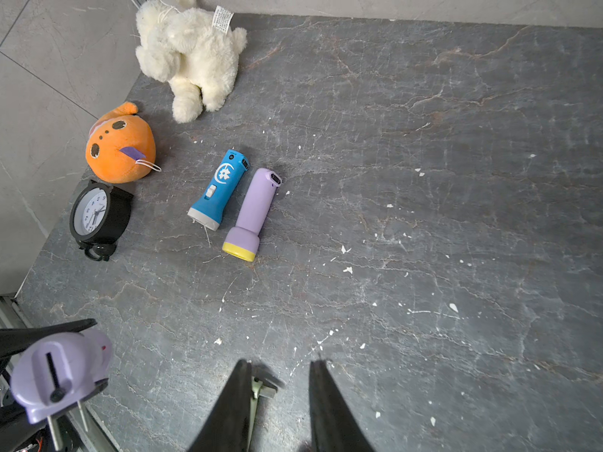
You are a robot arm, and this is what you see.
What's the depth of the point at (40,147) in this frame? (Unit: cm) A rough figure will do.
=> 51 centimeters.
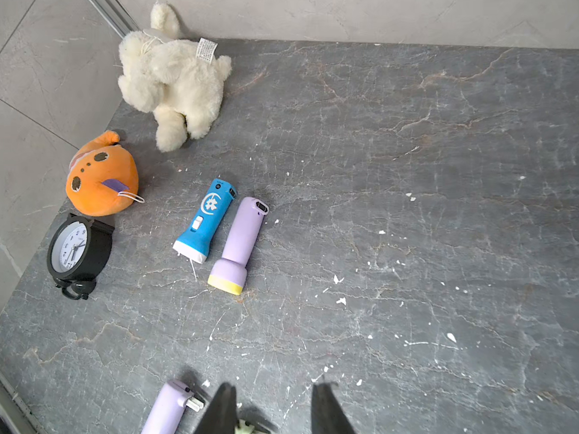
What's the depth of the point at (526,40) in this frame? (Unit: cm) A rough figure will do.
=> 37 centimeters.
